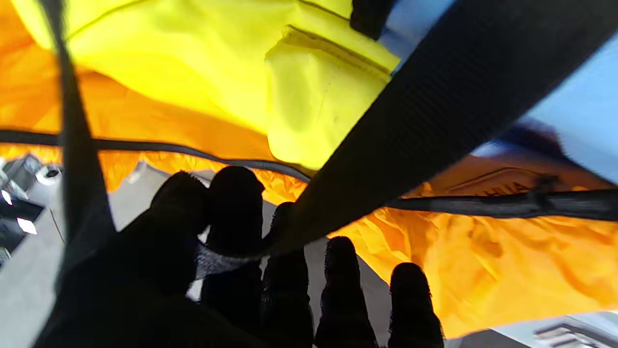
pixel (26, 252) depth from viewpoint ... 0.725 m
